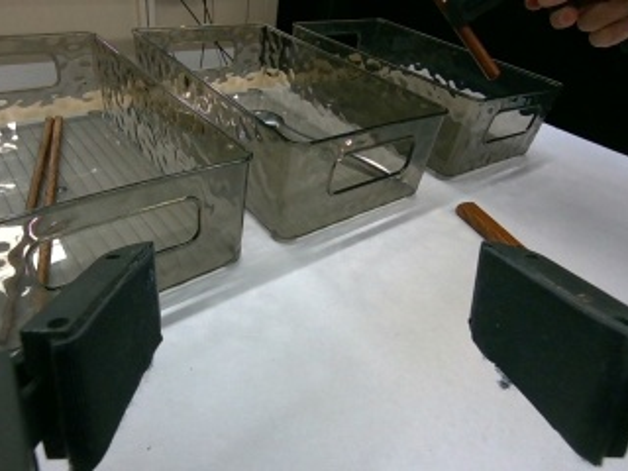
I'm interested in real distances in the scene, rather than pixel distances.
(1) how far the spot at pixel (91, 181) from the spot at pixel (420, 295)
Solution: approx 254 mm
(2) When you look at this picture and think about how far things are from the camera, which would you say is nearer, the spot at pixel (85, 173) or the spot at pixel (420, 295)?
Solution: The spot at pixel (420, 295) is in front.
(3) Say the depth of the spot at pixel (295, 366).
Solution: Estimated at 219 mm.
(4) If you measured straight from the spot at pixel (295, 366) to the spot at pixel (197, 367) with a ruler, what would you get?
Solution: I'd say 50 mm.
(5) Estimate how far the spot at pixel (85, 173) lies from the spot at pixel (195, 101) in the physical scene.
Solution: Around 104 mm, point to point.
